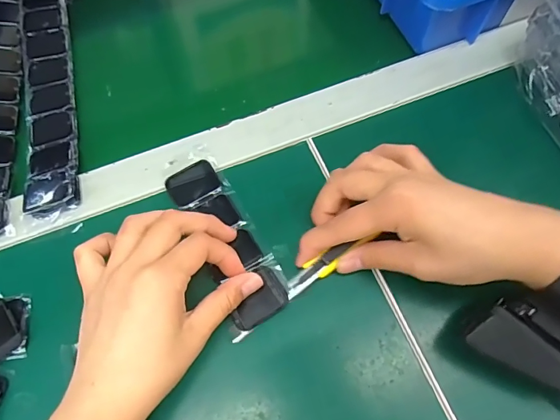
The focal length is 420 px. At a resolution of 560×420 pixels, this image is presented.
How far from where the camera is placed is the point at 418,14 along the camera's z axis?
357 millimetres

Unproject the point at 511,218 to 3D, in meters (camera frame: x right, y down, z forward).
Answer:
(0.125, 0.004, 0.236)

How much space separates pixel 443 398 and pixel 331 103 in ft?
0.76

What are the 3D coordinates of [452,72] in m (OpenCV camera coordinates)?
(0.145, -0.116, 0.365)

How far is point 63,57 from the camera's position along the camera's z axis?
1.276ft

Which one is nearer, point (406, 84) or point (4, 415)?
point (4, 415)

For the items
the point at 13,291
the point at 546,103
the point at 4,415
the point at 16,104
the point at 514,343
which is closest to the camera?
the point at 514,343

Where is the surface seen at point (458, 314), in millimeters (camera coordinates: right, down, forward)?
(116, 68, 282)

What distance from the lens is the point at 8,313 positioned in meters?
0.28

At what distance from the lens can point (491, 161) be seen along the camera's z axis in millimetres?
396

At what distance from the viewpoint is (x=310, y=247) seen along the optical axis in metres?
0.28

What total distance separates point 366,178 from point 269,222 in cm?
8.4

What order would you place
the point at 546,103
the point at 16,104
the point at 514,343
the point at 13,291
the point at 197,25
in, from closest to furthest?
the point at 514,343
the point at 13,291
the point at 546,103
the point at 16,104
the point at 197,25

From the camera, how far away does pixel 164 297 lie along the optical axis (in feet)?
0.75

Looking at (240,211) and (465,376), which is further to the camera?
(240,211)

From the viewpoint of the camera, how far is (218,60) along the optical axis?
6.059 feet

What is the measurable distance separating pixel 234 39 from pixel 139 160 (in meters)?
1.61

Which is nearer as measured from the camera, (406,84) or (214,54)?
(406,84)

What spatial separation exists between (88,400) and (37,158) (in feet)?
0.73

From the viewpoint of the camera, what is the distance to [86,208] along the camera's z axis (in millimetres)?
322

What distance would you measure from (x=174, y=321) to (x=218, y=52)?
5.825ft

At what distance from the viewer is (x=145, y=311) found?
0.744 feet

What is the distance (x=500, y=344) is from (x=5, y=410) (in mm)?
309
